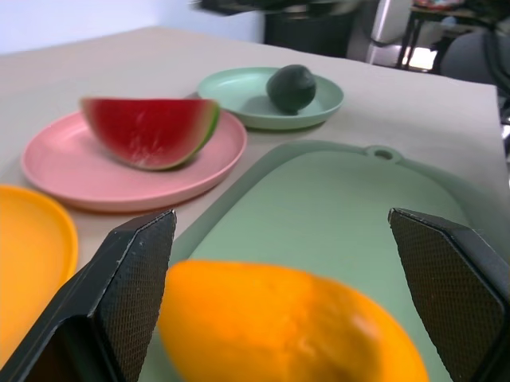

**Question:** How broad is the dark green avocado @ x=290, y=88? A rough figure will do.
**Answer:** Roughly 6 cm.

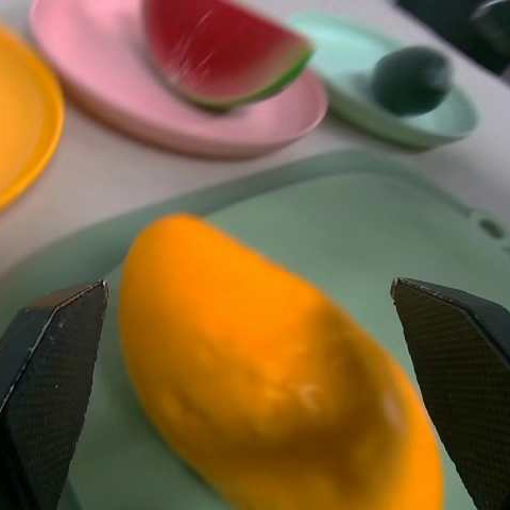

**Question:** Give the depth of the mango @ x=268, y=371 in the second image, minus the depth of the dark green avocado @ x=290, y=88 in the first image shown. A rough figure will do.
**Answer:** -28 cm.

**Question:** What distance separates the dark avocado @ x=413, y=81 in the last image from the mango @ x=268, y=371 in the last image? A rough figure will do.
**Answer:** Roughly 33 cm.

